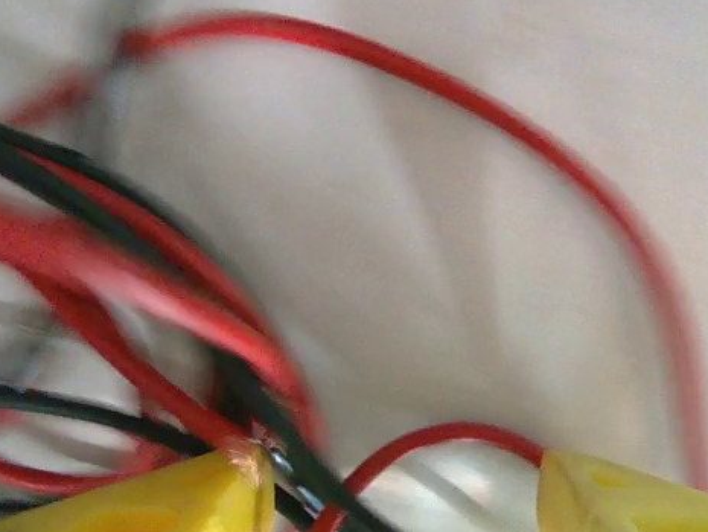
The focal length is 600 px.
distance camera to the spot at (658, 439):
9.8 cm
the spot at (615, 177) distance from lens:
9.0 cm
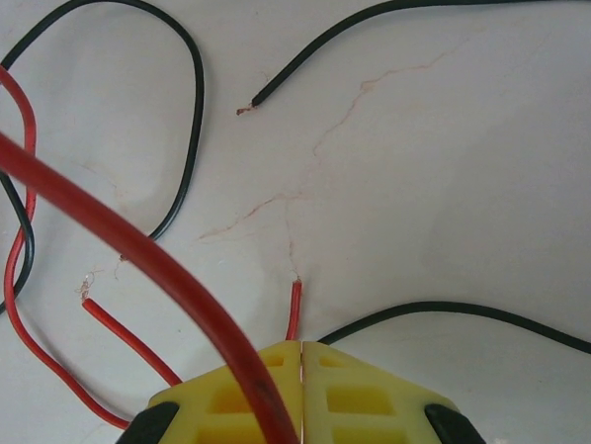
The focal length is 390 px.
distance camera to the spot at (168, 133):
15.5 cm
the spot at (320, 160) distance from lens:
13.8 cm
